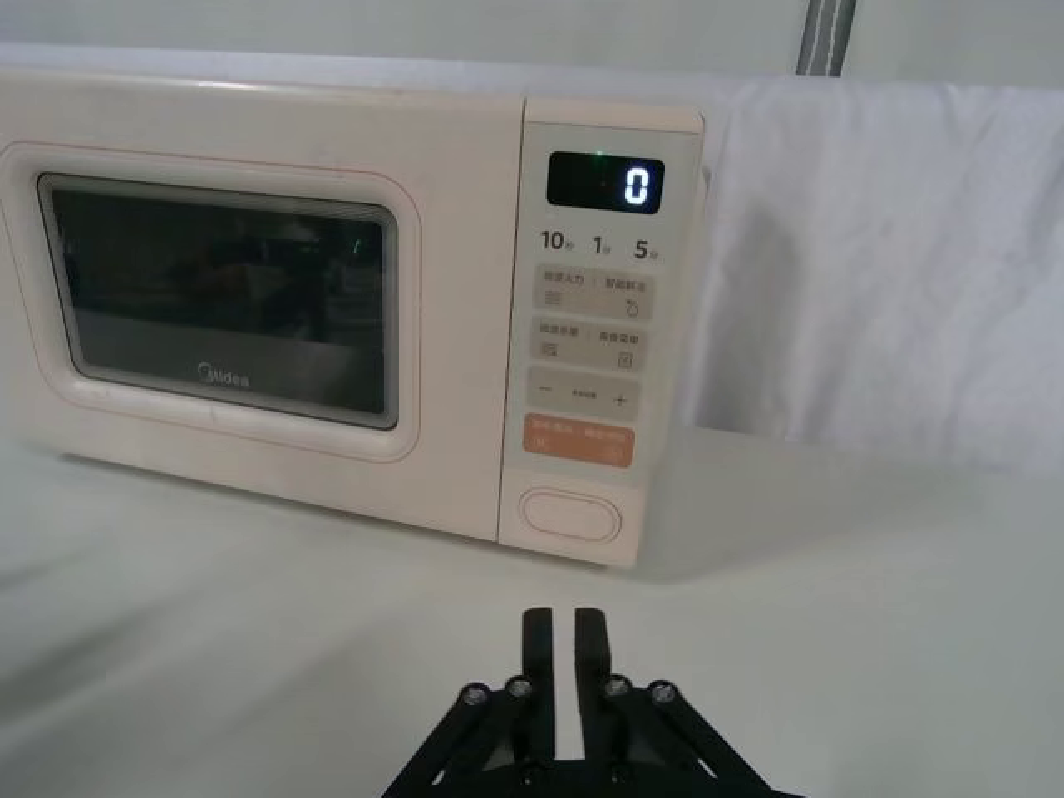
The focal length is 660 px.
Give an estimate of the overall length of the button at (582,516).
5.7 cm
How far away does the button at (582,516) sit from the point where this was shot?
36.3 cm
